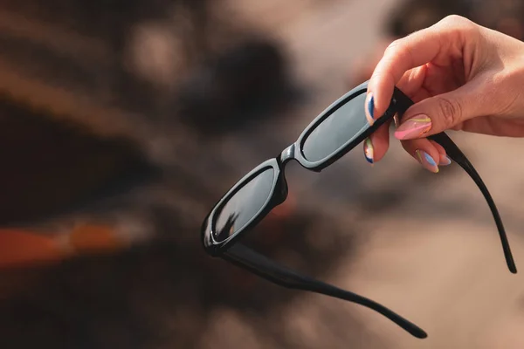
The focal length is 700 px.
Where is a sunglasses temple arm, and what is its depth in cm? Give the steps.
Location: (307, 283)
Endpoints: (227, 251), (426, 335)
Span in the image = √((426 - 227)² + (335 - 251)²) = 216 px
Physical span ≈ 11.9 cm
Depth = focal length × physical span / span in the image = 700 × 11.9 / 216 = 38.6 cm
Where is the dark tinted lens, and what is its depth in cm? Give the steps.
Location: (244, 205)
Endpoints: (216, 237), (273, 169)
Span in the image = √((273 - 216)² + (237 - 169)²) = 89 px
Physical span ≈ 4.4 cm
Depth = focal length × physical span / span in the image = 700 × 4.4 / 89 = 34.6 cm
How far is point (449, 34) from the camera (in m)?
0.335
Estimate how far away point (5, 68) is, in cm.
48.8
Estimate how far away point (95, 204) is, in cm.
55.0
